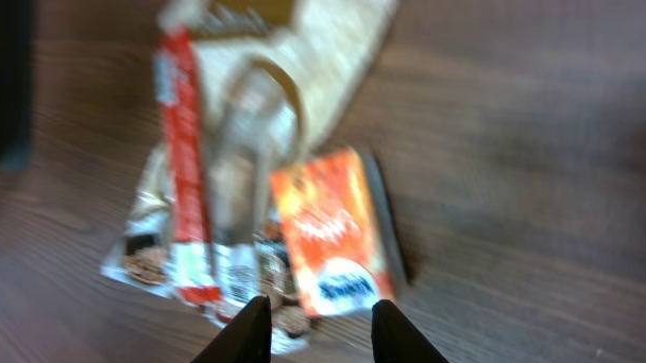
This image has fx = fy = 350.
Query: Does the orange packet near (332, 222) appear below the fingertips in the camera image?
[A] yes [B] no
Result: [B] no
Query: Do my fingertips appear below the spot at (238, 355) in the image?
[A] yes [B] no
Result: [B] no
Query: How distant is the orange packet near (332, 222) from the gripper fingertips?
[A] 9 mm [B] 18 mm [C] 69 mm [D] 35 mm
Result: [C] 69 mm
